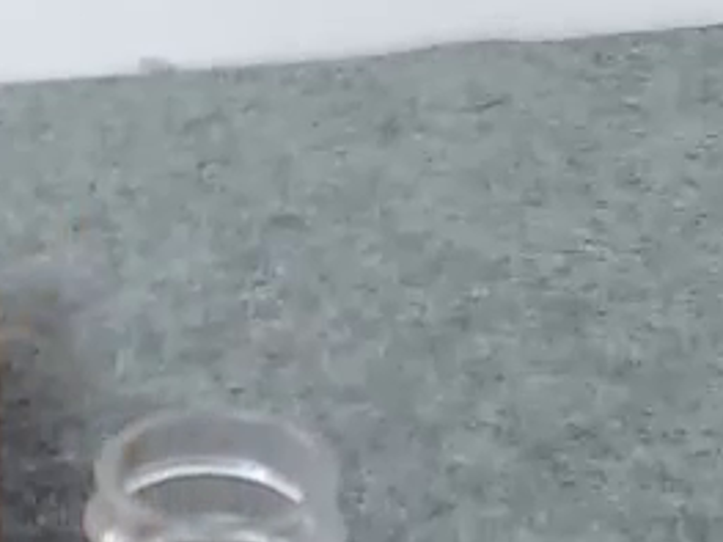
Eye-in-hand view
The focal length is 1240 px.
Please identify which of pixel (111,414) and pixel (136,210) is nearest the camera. Pixel (111,414).
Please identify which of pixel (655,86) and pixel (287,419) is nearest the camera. Pixel (287,419).
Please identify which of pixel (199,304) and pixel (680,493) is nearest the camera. Pixel (680,493).
